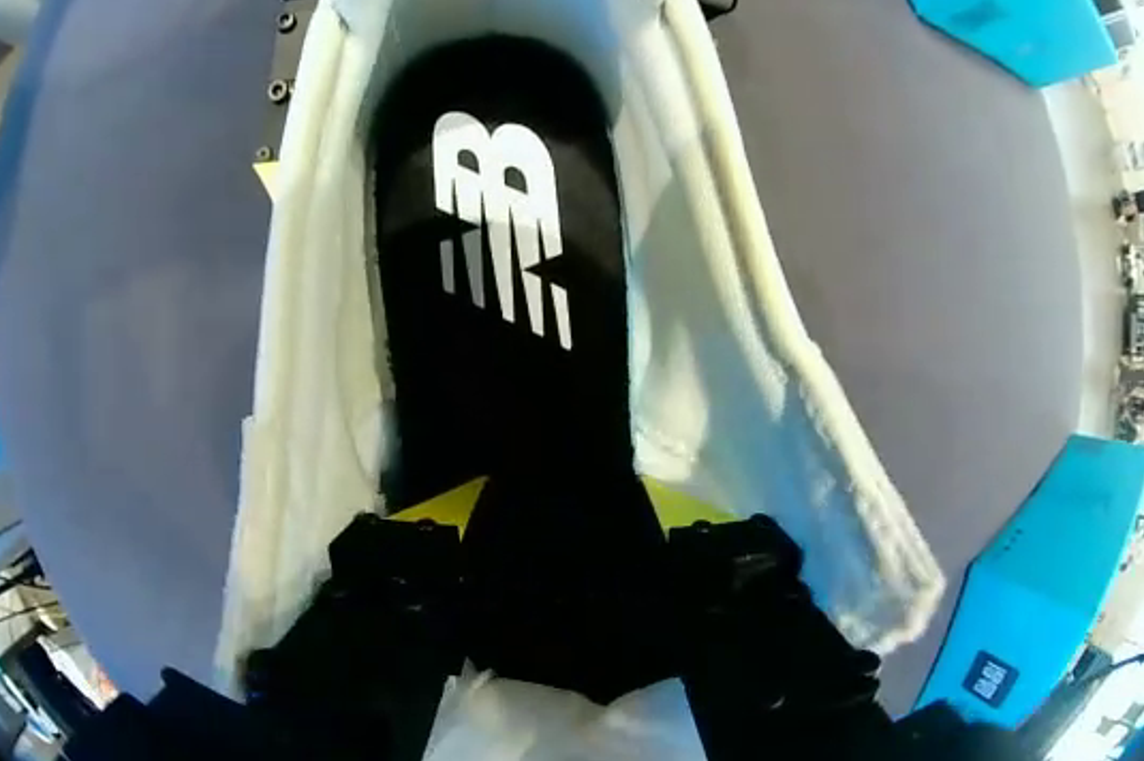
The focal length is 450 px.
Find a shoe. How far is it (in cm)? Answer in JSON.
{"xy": [524, 293], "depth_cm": 10.4}
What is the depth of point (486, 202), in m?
0.10
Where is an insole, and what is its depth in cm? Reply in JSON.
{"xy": [497, 176], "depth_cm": 10.2}
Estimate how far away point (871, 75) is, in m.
0.17
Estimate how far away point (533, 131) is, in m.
0.10
